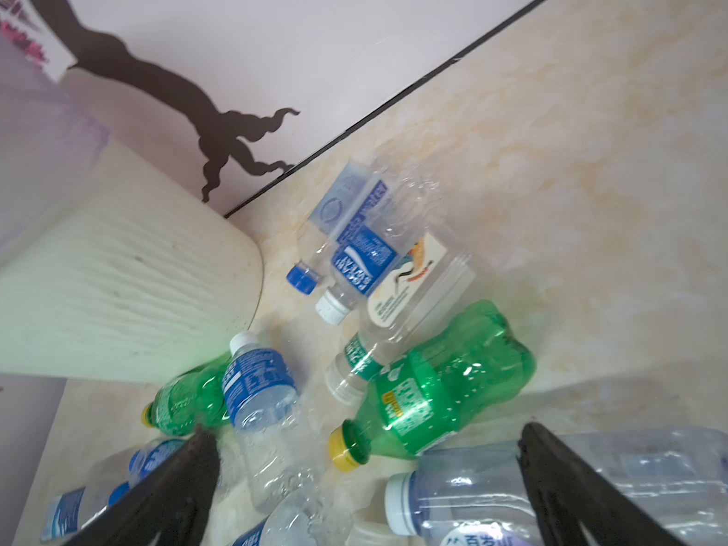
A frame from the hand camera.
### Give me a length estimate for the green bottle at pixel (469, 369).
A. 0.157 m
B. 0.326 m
A

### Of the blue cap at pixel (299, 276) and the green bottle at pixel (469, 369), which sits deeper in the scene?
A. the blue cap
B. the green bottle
A

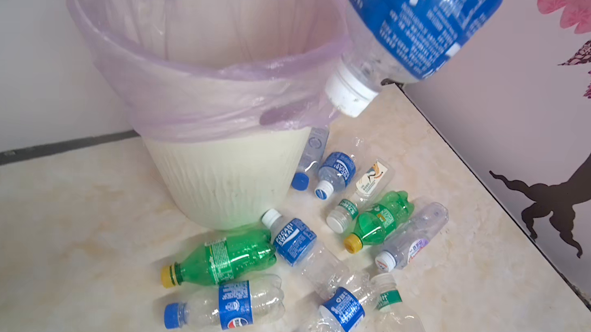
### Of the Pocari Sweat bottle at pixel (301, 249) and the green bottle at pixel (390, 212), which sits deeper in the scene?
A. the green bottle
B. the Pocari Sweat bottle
A

